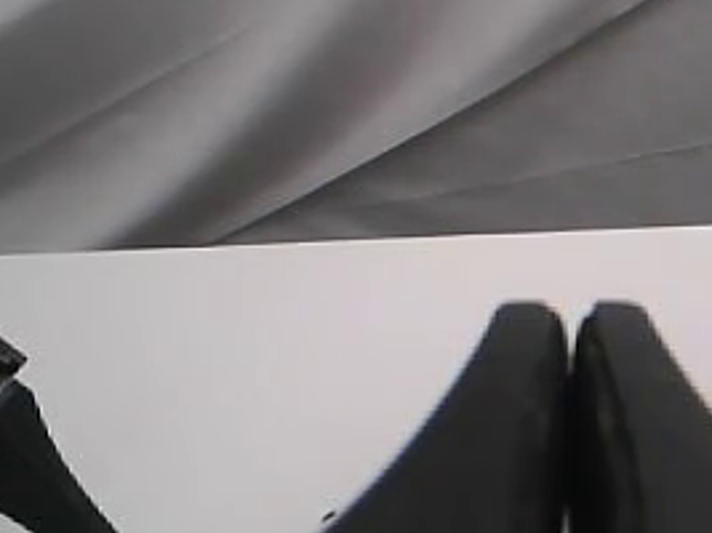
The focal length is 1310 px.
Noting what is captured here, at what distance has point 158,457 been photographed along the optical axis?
2.163ft

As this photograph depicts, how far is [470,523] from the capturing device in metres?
0.08

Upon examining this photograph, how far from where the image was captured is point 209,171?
1.42 m

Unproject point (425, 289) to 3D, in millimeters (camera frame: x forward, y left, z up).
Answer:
(751, -39, -13)

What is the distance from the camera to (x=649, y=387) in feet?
0.32

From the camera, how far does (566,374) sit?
102 mm

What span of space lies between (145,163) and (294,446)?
0.86 m

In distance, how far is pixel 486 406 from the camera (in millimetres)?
96

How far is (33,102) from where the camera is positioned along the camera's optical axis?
1.47 meters

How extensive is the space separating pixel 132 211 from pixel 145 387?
76.0cm

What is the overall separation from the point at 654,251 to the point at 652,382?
2.073 ft

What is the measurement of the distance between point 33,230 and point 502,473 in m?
1.51

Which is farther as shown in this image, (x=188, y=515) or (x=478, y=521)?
(x=188, y=515)

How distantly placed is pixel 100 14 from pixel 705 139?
62.8 centimetres

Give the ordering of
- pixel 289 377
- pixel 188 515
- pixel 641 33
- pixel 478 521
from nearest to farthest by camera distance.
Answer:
1. pixel 478 521
2. pixel 188 515
3. pixel 289 377
4. pixel 641 33

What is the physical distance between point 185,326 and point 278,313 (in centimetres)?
5.7

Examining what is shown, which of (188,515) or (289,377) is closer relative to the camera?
(188,515)

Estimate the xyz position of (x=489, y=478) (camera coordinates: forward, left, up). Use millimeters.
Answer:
(86, -9, -13)

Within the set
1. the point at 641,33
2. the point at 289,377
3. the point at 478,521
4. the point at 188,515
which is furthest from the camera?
the point at 641,33

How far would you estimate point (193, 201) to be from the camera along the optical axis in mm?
1449

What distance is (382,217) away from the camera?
4.562ft

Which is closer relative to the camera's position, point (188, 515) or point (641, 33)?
point (188, 515)

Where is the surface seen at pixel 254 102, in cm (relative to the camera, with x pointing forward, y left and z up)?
(135.7, 10.3, 16.7)
